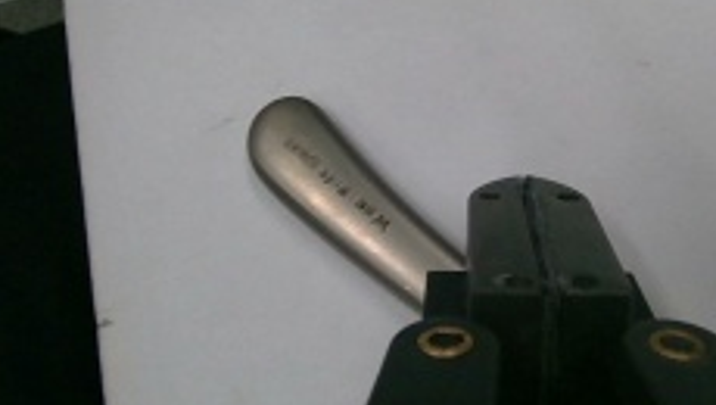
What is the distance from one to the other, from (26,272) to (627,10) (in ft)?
0.614

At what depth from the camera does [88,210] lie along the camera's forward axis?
0.149m

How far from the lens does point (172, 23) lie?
0.556 ft

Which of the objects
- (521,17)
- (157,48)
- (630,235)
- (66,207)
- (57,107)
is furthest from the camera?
(57,107)

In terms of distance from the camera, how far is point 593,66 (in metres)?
0.135

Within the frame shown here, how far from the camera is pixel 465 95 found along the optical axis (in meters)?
0.140

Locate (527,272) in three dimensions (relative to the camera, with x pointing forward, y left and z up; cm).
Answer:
(7.6, -2.0, -0.8)

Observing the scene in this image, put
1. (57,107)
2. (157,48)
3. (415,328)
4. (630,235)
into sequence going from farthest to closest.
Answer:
(57,107), (157,48), (630,235), (415,328)

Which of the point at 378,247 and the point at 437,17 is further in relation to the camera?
the point at 437,17

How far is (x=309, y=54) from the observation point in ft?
0.508

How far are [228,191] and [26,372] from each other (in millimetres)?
101

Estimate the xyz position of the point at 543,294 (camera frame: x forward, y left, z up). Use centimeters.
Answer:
(7.3, -2.0, -1.0)

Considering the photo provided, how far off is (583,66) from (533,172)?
2.7 cm

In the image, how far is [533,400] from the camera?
74 millimetres

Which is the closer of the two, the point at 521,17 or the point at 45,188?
the point at 521,17

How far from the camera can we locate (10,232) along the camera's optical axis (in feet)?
0.752

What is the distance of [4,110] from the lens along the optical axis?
262 millimetres

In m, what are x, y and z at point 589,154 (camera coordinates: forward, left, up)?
(0.127, -0.045, 0.009)

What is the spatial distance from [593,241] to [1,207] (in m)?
0.210

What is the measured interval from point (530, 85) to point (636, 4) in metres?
0.031

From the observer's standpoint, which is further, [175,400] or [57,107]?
[57,107]

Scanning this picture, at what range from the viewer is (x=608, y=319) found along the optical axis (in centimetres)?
7.2

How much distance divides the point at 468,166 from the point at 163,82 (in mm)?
75
